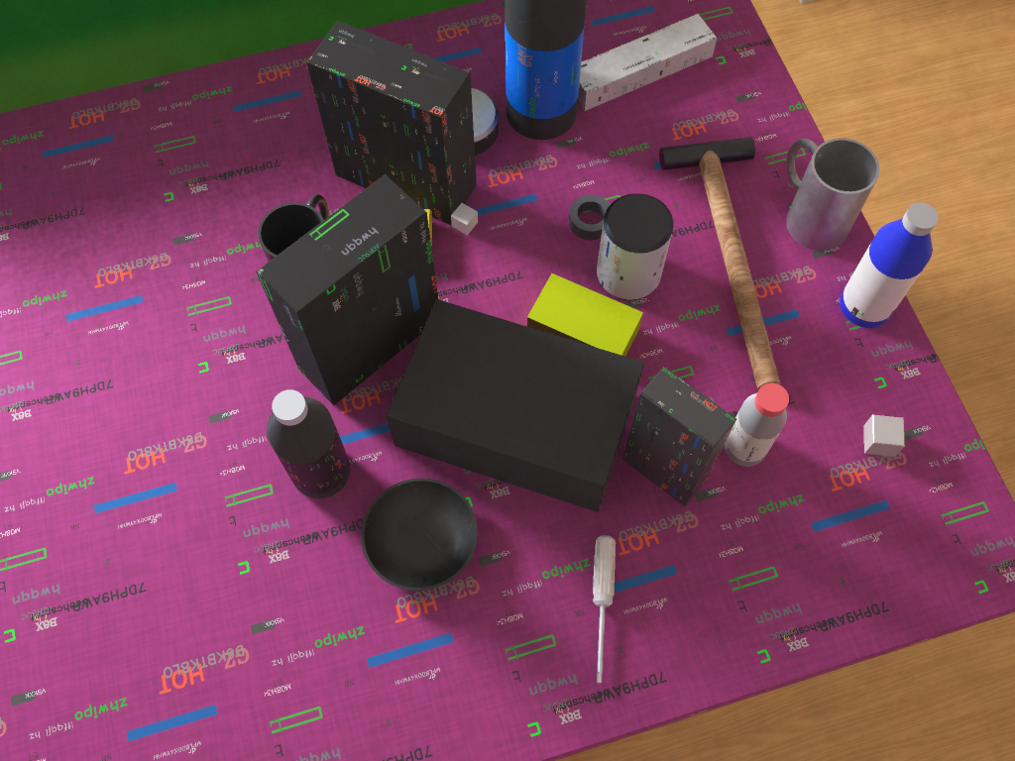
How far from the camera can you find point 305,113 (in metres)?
1.31

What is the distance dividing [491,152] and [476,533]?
0.49 metres

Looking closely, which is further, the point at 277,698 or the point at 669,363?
the point at 669,363

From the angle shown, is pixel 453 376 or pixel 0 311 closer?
pixel 453 376

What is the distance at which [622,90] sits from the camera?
4.296 feet

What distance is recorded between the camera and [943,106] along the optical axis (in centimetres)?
243.6

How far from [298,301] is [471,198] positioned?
36.4 cm

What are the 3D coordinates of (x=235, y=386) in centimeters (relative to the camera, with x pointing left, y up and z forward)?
(29.8, -0.7, 115.5)

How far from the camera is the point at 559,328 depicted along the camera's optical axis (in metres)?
1.14

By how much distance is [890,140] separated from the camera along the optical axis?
7.864ft

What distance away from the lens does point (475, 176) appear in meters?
1.24

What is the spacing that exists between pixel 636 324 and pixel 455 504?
0.28 meters

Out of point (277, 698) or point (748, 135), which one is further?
point (748, 135)

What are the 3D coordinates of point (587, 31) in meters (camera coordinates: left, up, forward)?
(-0.103, 0.451, 1.361)

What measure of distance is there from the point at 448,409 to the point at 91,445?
0.40 meters

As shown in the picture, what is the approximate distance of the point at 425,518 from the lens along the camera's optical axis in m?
1.09

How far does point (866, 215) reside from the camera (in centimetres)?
231.3

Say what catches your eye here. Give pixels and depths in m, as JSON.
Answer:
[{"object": "block", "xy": [883, 435], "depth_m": 1.093}, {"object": "bottle", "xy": [757, 425], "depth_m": 1.025}]
